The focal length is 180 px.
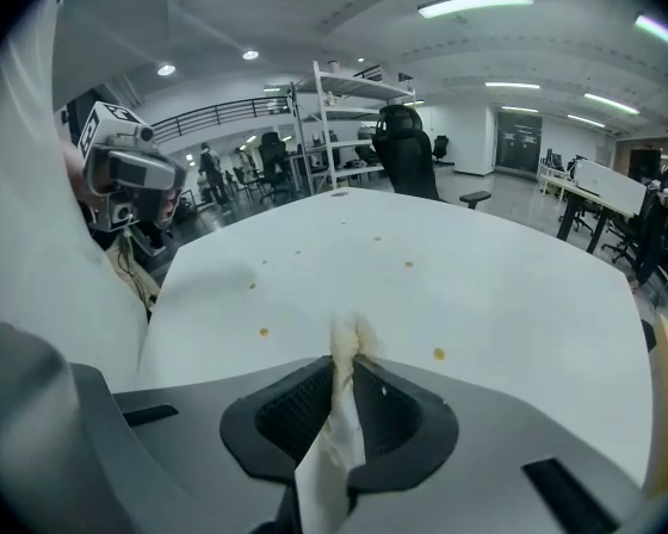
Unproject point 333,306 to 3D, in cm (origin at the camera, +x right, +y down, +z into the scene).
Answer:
(-0.1, 3.9, 17.2)

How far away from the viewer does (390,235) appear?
0.271 meters

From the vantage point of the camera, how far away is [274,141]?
8.498ft

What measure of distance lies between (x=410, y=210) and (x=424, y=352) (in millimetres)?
313

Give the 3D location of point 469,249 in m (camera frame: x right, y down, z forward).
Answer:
(0.183, -0.024, 0.207)

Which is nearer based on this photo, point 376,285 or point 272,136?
point 376,285

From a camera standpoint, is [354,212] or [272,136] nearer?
[354,212]

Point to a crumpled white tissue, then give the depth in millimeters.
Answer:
[347, 339], 119 millimeters

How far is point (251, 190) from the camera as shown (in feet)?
12.001

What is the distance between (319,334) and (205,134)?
20.095 feet

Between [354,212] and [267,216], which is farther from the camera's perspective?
[267,216]

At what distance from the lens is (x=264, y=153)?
8.505 feet

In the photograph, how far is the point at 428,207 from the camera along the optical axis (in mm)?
349

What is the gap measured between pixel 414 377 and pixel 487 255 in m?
0.188

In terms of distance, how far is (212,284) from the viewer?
0.800ft

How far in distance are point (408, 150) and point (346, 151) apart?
284.9 centimetres

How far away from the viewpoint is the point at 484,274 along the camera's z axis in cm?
16.5

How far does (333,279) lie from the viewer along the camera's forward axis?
205 mm
